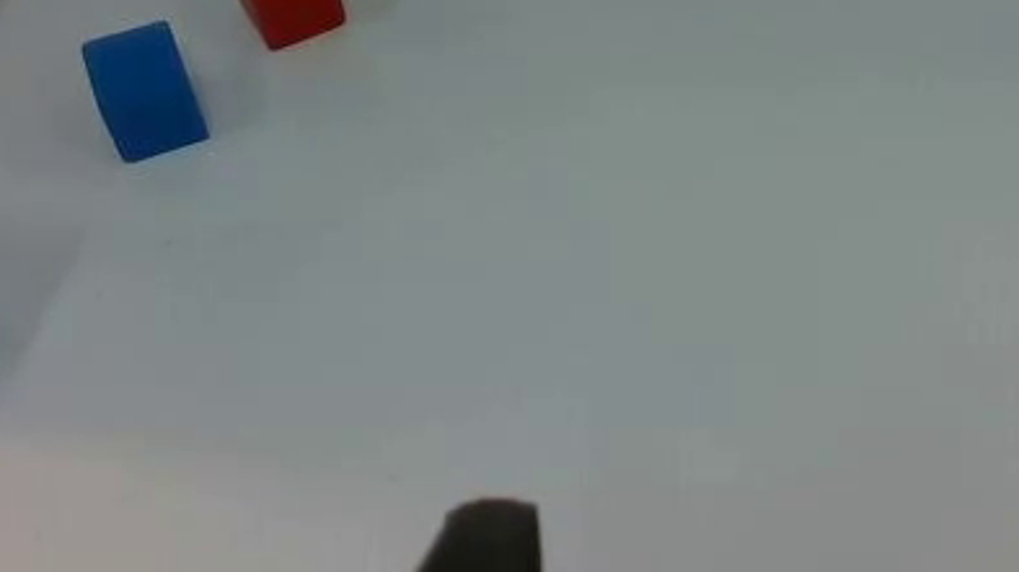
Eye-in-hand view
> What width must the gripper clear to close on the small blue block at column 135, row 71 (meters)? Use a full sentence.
The small blue block at column 135, row 71 measures 0.028 meters across.
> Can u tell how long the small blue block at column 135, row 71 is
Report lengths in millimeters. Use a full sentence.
At its longest, the small blue block at column 135, row 71 measures roughly 39 millimeters.
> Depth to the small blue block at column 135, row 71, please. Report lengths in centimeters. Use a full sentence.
The distance between the lens and the small blue block at column 135, row 71 is 49.9 centimeters.
